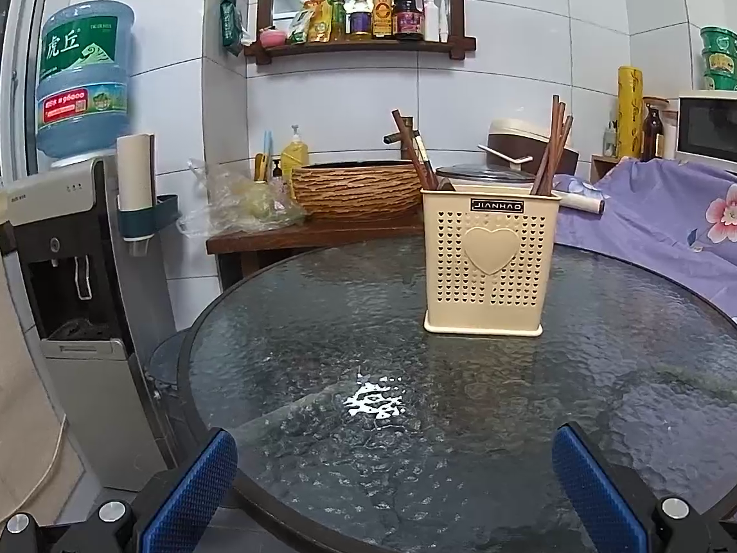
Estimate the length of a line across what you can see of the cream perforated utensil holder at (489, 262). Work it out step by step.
Actual size ≈ 13.1 cm
Opposite edges: (426, 257), (550, 262)
Size in pixels = sqrt((550 - 426)^2 + (262 - 257)^2) = 124 px
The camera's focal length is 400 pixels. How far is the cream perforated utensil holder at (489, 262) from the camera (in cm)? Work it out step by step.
Distance from the camera = focal length * actual size / size in pixels = 400 * 13.1 / 124 = 42.3 cm
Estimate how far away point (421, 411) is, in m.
0.319
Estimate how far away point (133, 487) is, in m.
0.930
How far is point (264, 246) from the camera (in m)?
0.922
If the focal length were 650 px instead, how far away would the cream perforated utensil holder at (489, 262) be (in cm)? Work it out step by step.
Distance from the camera = focal length * actual size / size in pixels = 650 * 13.1 / 124 = 68.7 cm
